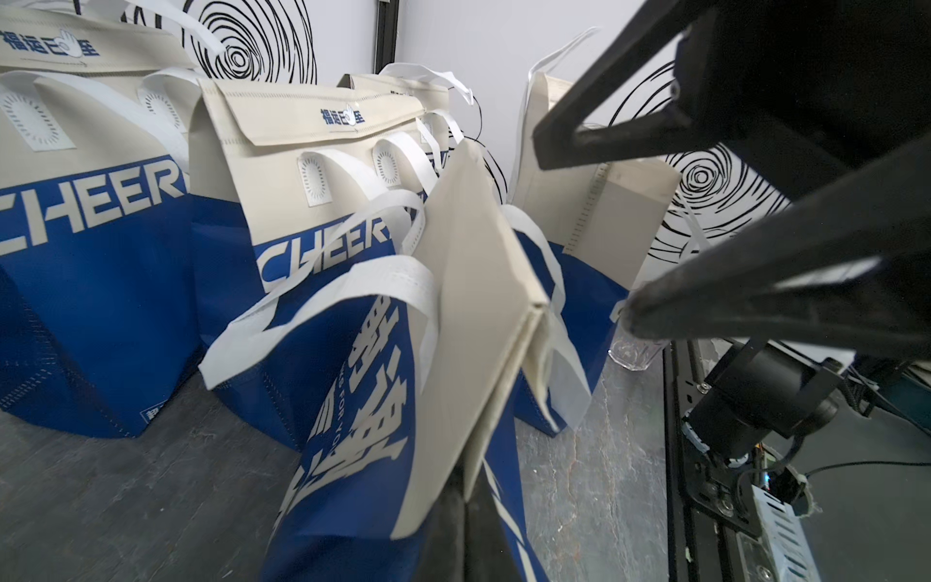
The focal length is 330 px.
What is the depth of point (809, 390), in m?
0.294
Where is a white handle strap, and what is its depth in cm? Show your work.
Location: (415, 71)
Edges: (388, 64), (472, 92)
Size in pixels = sqrt((472 - 388)^2 + (92 - 64)^2) = 89 px
True size: about 11.4 cm
Depth = focal length * true size / size in pixels = 330 * 11.4 / 89 = 42.3 cm
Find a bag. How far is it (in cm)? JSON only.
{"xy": [98, 324], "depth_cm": 22.5}
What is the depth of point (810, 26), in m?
0.093
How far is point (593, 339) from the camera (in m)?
0.296
